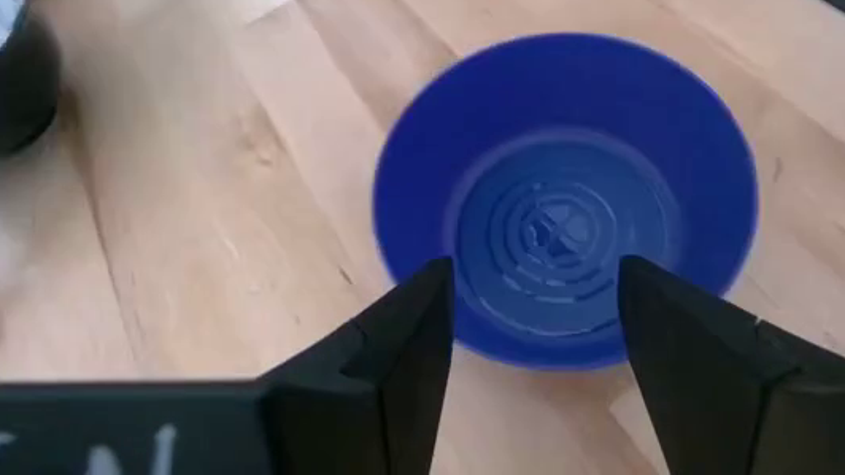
Input: how much distance between gripper fingers and the solid blue mini bowl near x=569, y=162
In centimeters, please. Number only.
Output: 11.0
